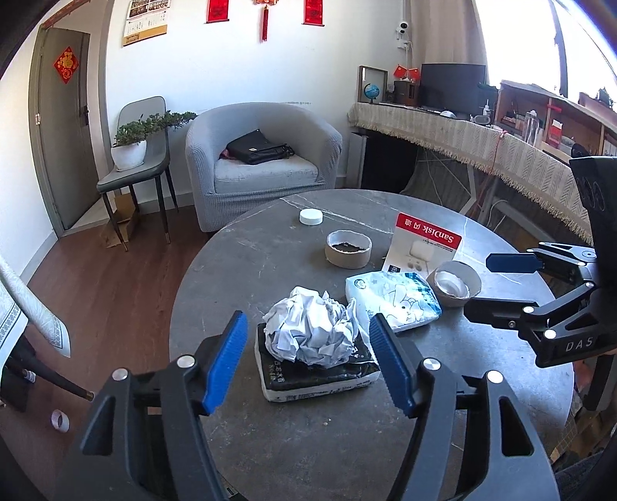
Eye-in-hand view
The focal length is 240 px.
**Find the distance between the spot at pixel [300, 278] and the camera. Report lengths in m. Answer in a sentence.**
Seen from the camera, the spot at pixel [300, 278] lies at a depth of 0.227 m.

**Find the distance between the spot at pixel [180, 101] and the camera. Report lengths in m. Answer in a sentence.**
Seen from the camera, the spot at pixel [180, 101] lies at a depth of 1.097 m.

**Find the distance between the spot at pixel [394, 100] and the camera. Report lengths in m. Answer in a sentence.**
Seen from the camera, the spot at pixel [394, 100] lies at a depth of 1.397 m.

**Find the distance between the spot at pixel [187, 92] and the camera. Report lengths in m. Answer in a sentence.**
Seen from the camera, the spot at pixel [187, 92] lies at a depth of 1.076 m.

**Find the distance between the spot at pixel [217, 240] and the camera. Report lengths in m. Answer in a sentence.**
Seen from the camera, the spot at pixel [217, 240] lies at a depth of 0.272 m.

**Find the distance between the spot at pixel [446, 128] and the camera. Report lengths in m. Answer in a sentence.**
Seen from the camera, the spot at pixel [446, 128] lies at a depth of 0.803 m.

